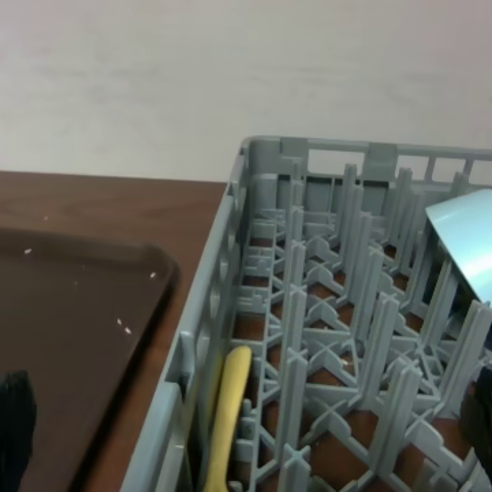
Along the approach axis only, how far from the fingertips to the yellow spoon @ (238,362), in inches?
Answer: 6.4
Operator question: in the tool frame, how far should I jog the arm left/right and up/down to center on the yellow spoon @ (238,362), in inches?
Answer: left: 0.2, down: 4.8
